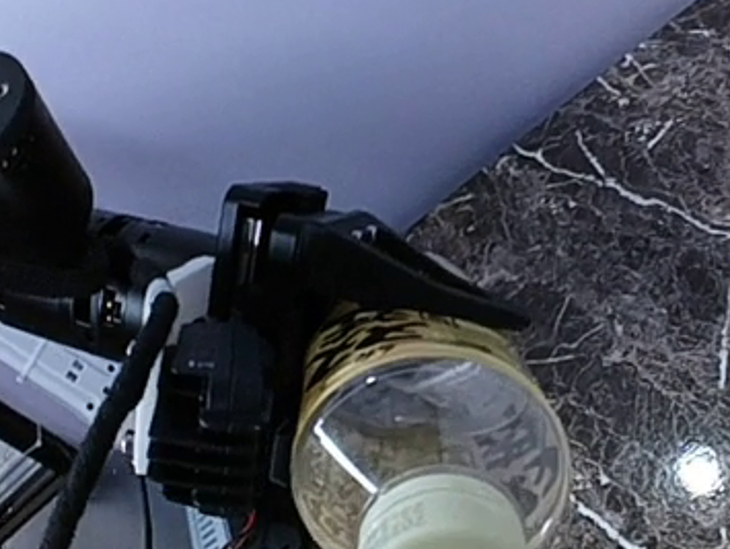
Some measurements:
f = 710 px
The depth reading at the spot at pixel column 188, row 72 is 62.1 cm.
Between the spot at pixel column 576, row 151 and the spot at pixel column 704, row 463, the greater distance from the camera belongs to the spot at pixel column 576, row 151.
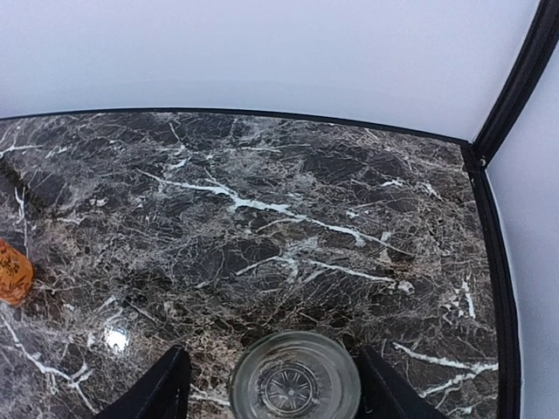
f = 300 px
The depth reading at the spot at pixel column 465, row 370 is 20.5 cm.
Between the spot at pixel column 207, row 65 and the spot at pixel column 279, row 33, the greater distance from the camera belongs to the spot at pixel column 207, row 65.
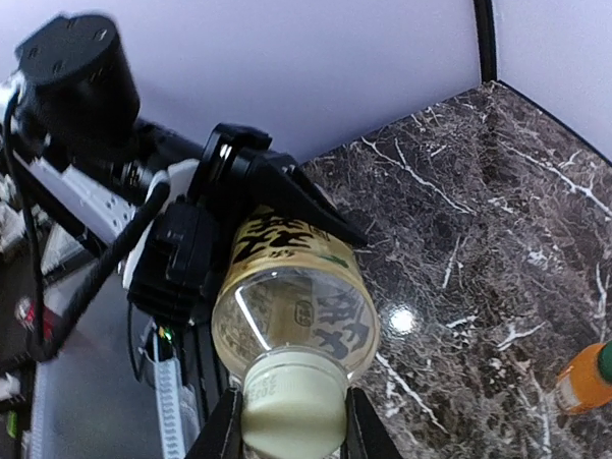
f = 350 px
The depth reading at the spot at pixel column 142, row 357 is 51.3 cm.
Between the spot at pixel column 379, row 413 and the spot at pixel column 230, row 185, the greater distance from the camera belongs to the spot at pixel column 379, row 413.
